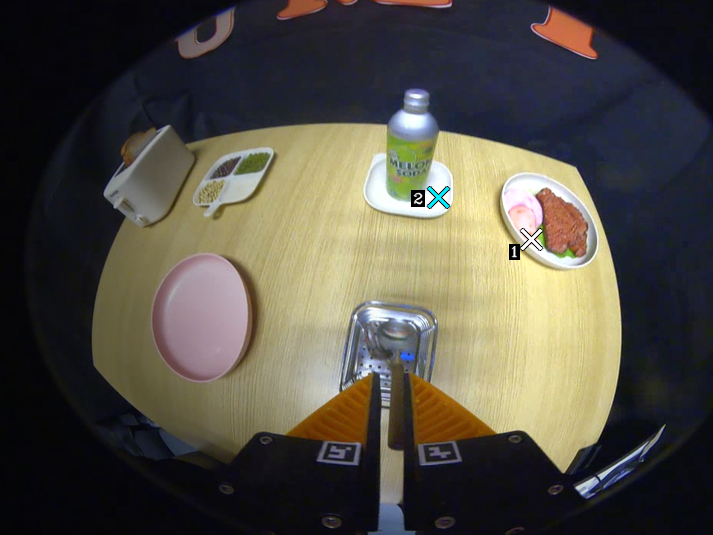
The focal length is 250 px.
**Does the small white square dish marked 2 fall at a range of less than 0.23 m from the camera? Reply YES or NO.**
NO.

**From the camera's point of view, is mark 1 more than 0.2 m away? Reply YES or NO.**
YES.

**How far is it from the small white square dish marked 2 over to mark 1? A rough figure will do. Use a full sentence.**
A straight line from the small white square dish marked 2 to mark 1 would be 0.17 m long.

